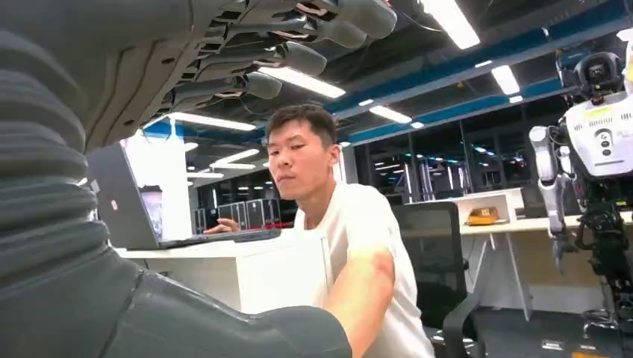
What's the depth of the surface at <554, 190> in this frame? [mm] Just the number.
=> 1481
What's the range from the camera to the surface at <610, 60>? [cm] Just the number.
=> 137.3
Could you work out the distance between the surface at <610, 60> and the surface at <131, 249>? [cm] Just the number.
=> 190.8
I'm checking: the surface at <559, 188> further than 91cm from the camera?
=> Yes
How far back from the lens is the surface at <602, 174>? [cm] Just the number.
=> 126.8
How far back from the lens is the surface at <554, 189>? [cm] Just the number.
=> 148.1
